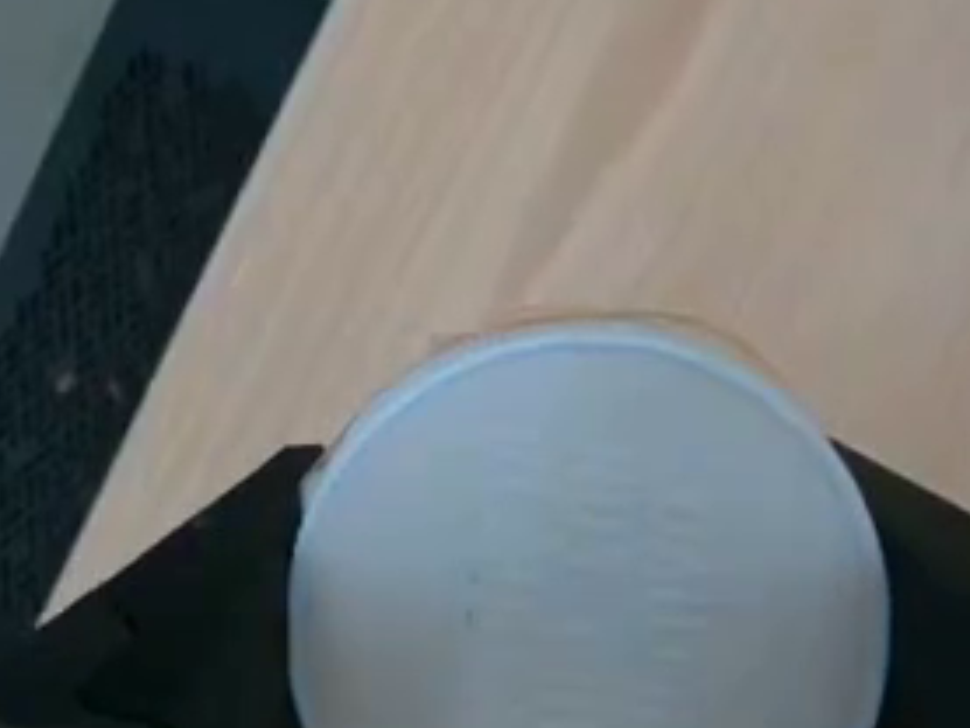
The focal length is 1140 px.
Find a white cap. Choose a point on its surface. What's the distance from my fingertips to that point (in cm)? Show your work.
Where the fingertips would meet: pixel (543, 501), depth ≈ 11.0 cm
White cap: pixel (583, 624), depth ≈ 8.1 cm
Ahead = object depth - fingertip depth = 8.1 - 11.0 = -2.9 cm
Right of the fingertips ≈ 0.0 cm
Down from the fingertips ≈ 0.4 cm
Distance = √(ahead² + right² + down²) = √((-2.9)² + 0.0² + 0.4²) = 2.9 cm
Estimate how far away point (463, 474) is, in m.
0.083
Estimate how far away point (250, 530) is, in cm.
8.6
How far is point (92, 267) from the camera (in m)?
0.559
